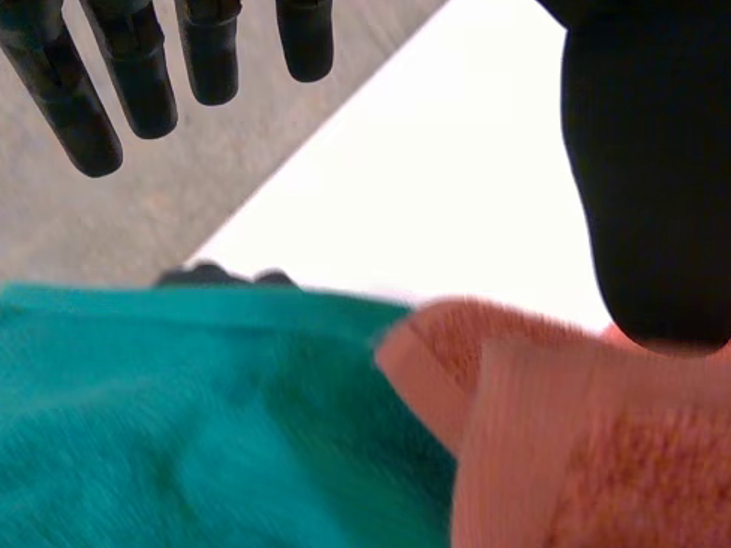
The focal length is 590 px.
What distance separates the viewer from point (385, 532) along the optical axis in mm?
179

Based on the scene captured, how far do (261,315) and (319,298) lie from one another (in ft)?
0.092

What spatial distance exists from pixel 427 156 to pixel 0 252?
0.410m

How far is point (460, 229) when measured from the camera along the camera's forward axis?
12.99 inches

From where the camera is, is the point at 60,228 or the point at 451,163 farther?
the point at 60,228

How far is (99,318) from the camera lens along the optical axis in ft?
0.979

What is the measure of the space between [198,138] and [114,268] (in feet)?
0.514

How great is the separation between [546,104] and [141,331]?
0.876 feet

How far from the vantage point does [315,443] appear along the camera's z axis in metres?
0.203

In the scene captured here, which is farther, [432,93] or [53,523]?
[432,93]

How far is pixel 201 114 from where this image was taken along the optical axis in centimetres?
57.3

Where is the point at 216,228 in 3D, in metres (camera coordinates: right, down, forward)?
(-0.157, -0.048, 0.611)

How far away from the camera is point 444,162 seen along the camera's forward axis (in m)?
0.391

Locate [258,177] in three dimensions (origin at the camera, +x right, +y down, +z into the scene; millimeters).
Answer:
(-113, -101, 614)

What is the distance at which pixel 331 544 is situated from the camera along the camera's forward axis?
17.4 cm

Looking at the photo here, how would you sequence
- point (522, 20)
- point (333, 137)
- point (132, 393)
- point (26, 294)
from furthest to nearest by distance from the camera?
point (333, 137), point (522, 20), point (26, 294), point (132, 393)

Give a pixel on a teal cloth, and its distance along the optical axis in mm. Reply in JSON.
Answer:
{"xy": [141, 484], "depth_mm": 183}

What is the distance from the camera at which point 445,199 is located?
35.9 cm
